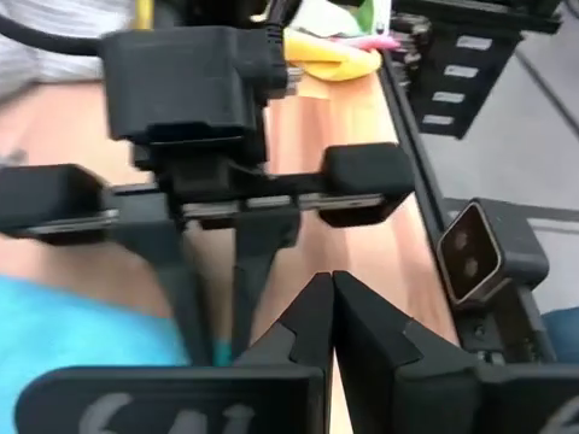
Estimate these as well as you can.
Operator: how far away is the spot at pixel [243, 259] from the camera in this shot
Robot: About 17.8 centimeters.
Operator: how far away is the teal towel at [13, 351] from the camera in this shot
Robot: About 16.8 centimeters.
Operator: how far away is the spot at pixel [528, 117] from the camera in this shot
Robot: About 202.9 centimeters.
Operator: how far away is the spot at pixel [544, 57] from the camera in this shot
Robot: About 252.3 centimeters.
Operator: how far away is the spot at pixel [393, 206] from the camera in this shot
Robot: About 20.3 centimeters.
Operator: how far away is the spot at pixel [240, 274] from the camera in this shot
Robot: About 17.6 centimeters.
